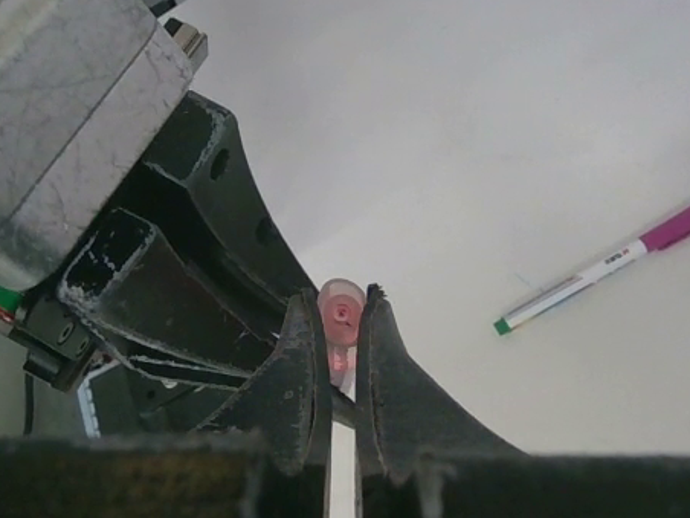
farther item, the surface at (78,309) vs the surface at (86,197): the surface at (78,309)
farther item, the surface at (35,86) vs the surface at (431,147): the surface at (431,147)
camera range to the surface at (527,255): 0.410 meters
estimated depth of the surface at (580,20): 0.442 meters
camera depth of the surface at (620,86): 0.419 meters
